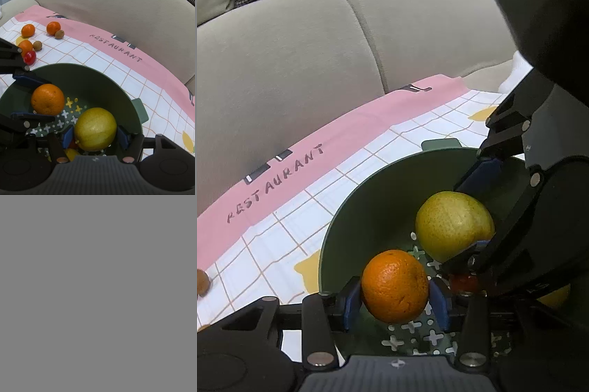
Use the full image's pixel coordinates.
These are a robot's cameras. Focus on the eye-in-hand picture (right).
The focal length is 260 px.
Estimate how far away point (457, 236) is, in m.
0.179
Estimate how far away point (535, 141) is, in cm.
11.0
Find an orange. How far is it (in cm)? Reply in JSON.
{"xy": [395, 285], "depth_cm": 13.0}
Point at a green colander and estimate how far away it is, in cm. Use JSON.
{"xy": [368, 205], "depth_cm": 18.7}
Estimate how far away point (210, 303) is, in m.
0.215
